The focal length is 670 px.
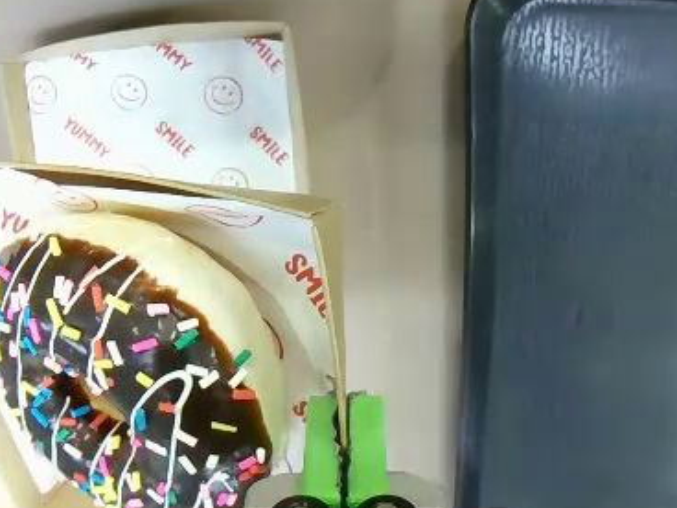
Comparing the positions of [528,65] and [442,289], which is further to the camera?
[442,289]

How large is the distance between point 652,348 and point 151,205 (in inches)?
11.54

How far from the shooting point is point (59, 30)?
27.7 centimetres

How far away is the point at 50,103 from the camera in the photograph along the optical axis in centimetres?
29.3

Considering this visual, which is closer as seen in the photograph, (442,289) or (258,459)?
(258,459)

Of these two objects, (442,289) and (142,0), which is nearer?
(142,0)

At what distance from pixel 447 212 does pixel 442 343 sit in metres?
0.074

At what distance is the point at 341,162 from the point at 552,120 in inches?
3.83

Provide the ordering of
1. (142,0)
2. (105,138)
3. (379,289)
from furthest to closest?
(379,289) → (105,138) → (142,0)

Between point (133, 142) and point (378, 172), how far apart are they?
115 mm

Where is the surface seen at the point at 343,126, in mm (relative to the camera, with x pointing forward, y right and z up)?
(292, 2, 57)

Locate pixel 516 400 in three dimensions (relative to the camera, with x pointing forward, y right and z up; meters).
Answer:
(0.354, 0.098, -0.081)

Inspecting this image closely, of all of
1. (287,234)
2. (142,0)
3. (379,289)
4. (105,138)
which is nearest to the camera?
(287,234)

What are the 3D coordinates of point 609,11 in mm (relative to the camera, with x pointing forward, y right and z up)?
(258, 116, 104)

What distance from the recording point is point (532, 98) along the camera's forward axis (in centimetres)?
27.8

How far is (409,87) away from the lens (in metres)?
0.283

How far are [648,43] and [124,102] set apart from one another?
23.7 cm

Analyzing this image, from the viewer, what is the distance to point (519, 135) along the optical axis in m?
0.286

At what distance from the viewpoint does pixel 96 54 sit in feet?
0.922

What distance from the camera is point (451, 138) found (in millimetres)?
292

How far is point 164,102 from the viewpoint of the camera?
0.290 metres

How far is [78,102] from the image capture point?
0.957 feet

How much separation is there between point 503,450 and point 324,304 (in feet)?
0.878
